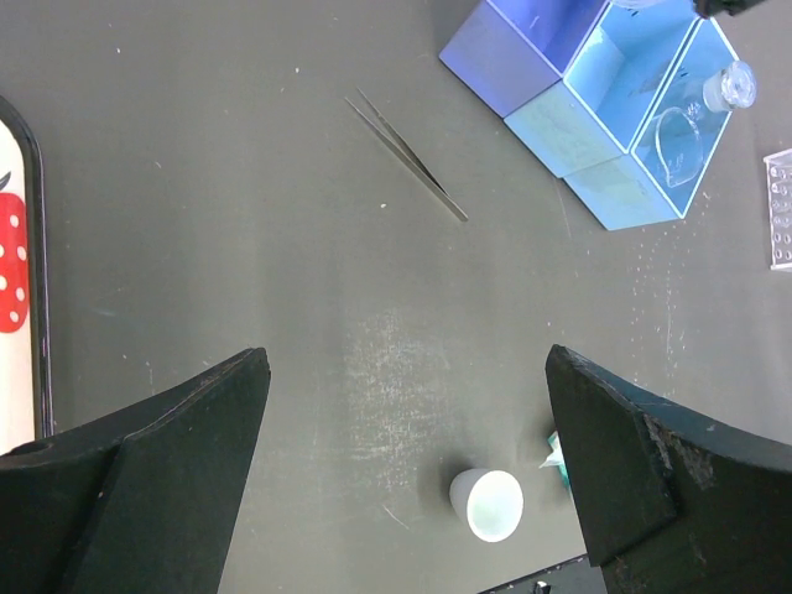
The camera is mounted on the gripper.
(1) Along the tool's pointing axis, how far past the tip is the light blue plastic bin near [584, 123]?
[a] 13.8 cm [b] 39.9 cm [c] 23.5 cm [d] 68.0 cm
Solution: [c]
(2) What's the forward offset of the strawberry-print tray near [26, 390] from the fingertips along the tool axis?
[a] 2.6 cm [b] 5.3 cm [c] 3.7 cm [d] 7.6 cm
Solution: [c]
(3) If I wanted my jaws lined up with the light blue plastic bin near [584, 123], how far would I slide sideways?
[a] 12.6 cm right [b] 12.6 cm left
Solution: [a]
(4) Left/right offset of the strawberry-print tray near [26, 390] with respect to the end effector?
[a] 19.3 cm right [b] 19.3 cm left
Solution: [b]
